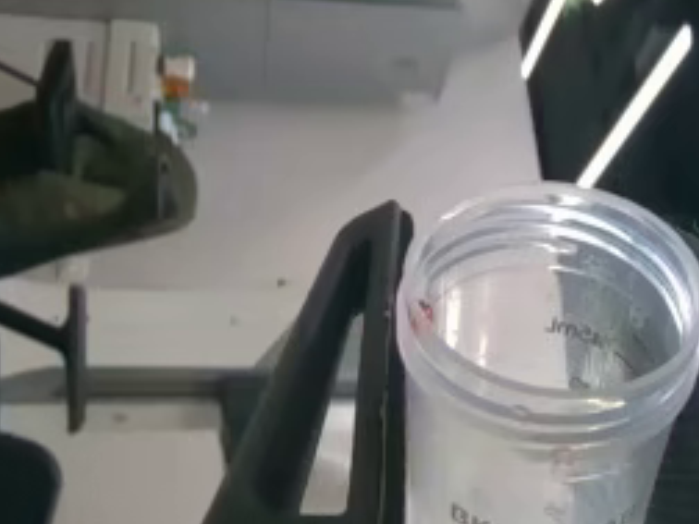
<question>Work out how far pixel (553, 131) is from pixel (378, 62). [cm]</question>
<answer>166.4 cm</answer>
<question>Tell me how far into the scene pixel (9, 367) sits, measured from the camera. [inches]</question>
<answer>74.1 in</answer>
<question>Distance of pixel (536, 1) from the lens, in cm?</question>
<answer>406.0 cm</answer>
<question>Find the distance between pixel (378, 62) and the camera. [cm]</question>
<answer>351.6 cm</answer>
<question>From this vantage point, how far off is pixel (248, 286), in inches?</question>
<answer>134.5 in</answer>
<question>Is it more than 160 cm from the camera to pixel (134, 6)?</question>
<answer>Yep</answer>
